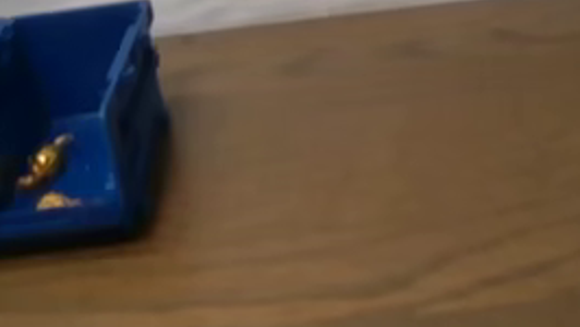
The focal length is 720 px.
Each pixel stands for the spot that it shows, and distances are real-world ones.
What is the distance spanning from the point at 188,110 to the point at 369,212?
0.18 m

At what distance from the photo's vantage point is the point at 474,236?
0.36 metres

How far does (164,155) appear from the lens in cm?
46.5

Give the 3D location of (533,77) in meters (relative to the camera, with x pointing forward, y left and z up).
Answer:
(0.486, -0.169, 0.060)

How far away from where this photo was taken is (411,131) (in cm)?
44.9

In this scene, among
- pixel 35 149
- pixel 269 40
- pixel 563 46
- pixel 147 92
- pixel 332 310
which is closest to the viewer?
pixel 332 310

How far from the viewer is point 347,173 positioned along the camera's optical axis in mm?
423

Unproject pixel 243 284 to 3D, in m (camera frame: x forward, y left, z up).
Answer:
(0.357, 0.022, -0.059)

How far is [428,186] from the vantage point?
1.315ft

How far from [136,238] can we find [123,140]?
57mm

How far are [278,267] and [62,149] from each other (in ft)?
0.62

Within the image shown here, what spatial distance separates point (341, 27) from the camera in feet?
1.95

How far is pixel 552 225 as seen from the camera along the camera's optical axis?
36.1 centimetres

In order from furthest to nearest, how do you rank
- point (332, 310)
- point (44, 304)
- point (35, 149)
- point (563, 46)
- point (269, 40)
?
1. point (269, 40)
2. point (563, 46)
3. point (35, 149)
4. point (44, 304)
5. point (332, 310)

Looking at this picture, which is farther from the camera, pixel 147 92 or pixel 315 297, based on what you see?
pixel 147 92

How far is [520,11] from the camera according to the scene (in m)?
0.57

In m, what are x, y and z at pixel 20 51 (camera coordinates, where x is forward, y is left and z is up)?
(0.470, 0.175, 0.074)

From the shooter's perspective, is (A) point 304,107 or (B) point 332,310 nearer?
(B) point 332,310

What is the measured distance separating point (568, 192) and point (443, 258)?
0.278 ft

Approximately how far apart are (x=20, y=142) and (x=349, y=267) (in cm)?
23.3

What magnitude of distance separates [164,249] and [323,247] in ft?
0.28

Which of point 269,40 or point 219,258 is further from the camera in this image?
point 269,40

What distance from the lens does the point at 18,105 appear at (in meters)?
0.46
